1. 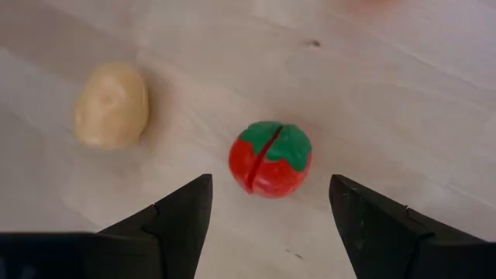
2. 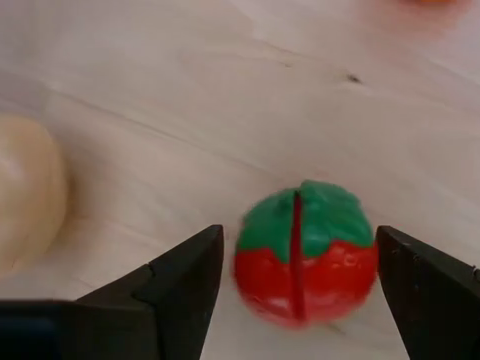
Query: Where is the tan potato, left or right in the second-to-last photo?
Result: Left
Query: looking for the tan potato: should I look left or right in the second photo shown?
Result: Left
